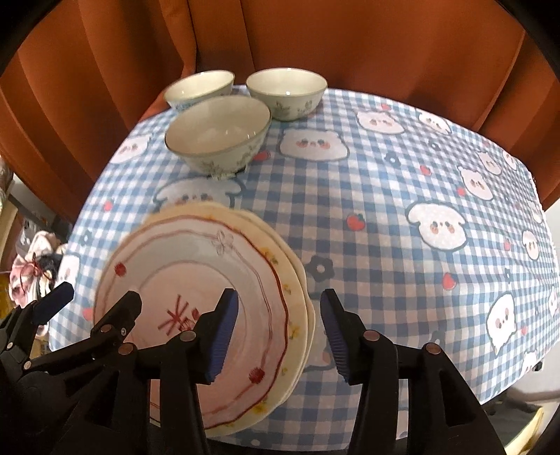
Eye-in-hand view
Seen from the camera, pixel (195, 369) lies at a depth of 6.3 cm.
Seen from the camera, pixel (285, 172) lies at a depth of 26.8 cm.
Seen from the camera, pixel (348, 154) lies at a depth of 28.4 cm.
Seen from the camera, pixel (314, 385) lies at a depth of 16.4 cm.
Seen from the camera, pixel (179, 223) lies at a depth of 17.9 cm.
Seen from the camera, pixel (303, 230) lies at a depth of 23.1 cm.
